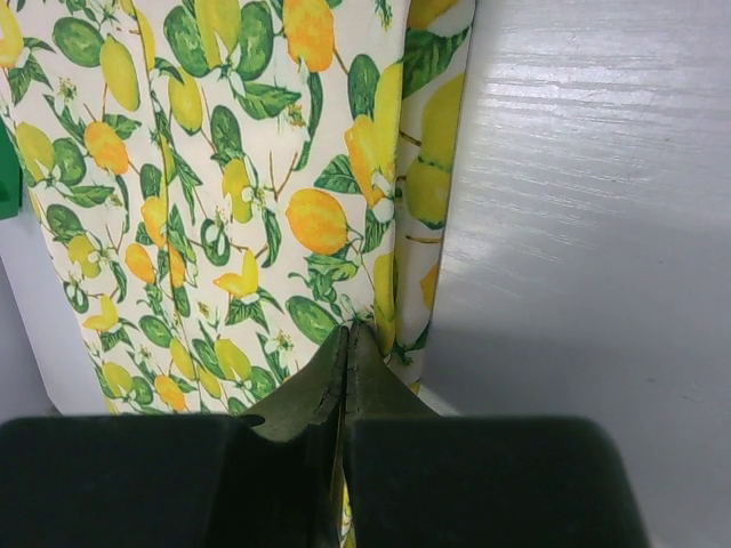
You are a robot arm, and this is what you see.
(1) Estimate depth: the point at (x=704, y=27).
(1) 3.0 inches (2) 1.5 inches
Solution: 1
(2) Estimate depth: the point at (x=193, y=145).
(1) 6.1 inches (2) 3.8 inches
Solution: 1
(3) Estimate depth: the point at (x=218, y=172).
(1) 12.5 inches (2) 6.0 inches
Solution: 2
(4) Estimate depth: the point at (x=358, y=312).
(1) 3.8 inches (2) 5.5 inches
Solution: 2
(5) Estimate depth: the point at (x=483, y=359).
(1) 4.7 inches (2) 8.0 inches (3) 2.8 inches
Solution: 1
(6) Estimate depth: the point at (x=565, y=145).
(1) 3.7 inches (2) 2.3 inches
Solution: 1
